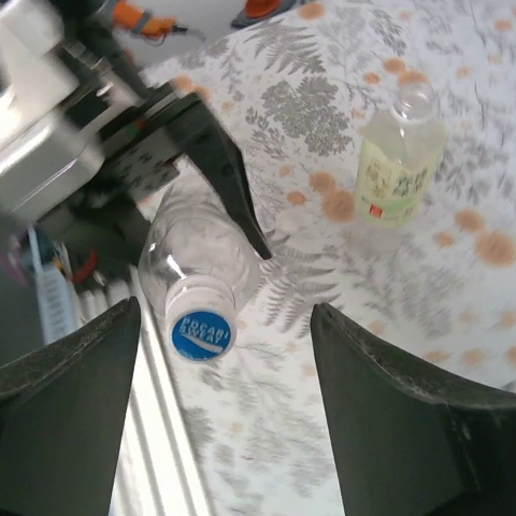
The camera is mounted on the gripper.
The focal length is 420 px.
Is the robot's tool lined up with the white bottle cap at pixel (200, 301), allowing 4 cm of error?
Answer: yes
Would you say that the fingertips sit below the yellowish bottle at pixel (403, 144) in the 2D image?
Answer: Yes.
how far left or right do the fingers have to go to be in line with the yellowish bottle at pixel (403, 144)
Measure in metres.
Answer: That's 0.134 m right.
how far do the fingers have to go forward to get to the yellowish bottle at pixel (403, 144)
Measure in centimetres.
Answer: The yellowish bottle at pixel (403, 144) is 19.4 cm ahead.
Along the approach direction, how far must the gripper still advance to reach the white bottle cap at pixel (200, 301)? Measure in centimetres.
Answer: 1.5 cm or so.
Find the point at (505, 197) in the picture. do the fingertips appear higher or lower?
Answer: The fingertips are lower in the picture.
